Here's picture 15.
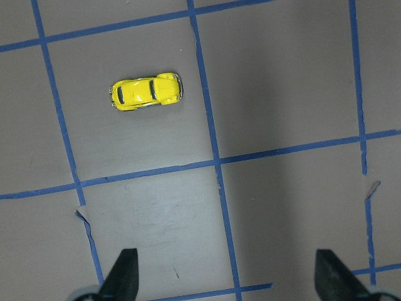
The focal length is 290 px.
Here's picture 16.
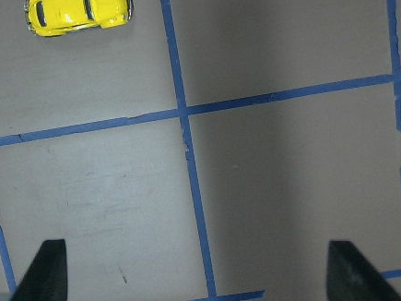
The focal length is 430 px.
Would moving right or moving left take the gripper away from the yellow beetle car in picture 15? right
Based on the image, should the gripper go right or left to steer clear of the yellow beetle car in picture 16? right
